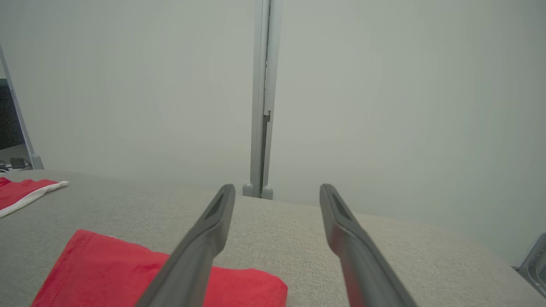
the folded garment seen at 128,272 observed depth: 20.0 centimeters
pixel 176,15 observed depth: 59.7 centimeters
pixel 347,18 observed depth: 53.4 centimeters
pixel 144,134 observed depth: 75.1 centimeters
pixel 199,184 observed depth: 78.8 centimeters
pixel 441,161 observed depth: 61.3 centimeters
